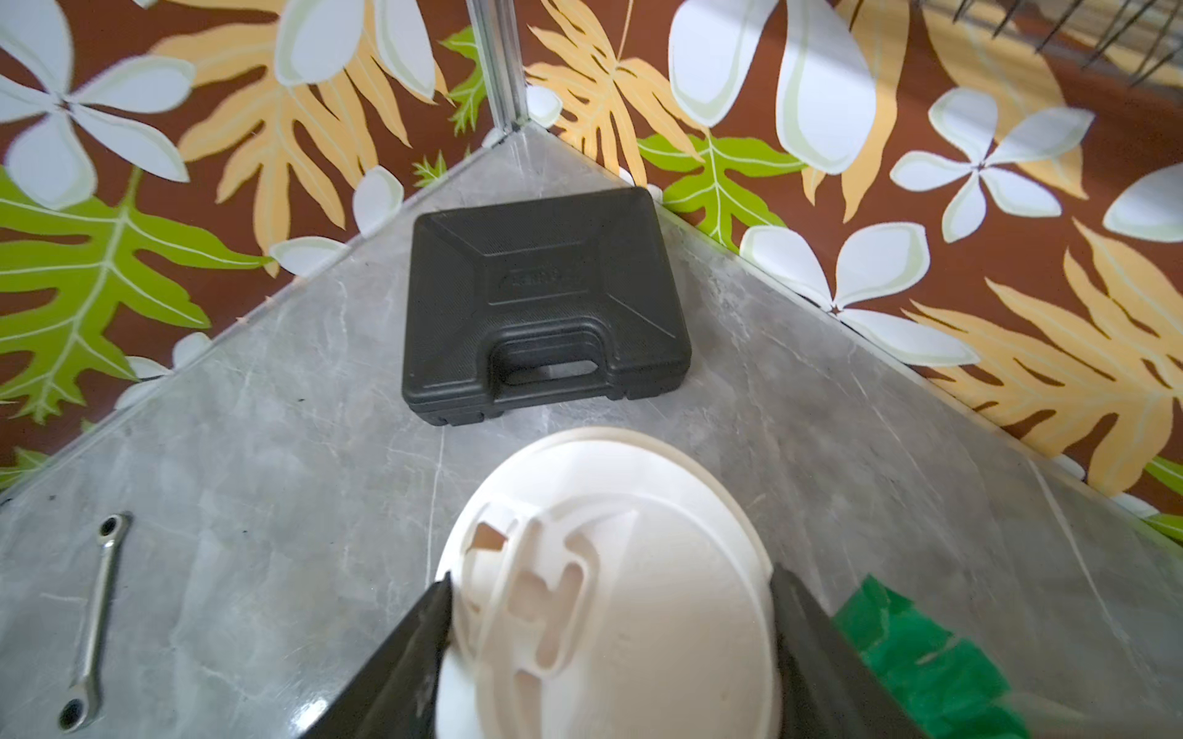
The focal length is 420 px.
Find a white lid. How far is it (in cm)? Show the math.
Pixel: (605, 558)
Opposite edges: (453, 583), (767, 583)
Apparent size = 767 - 453 = 314 px
Physical size: about 7.0 cm
Distance from the camera = focal length * physical size / apparent size = 420 * 7.0 / 314 = 9.4 cm
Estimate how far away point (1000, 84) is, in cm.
24.4
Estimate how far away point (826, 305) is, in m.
0.43
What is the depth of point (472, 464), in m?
0.36
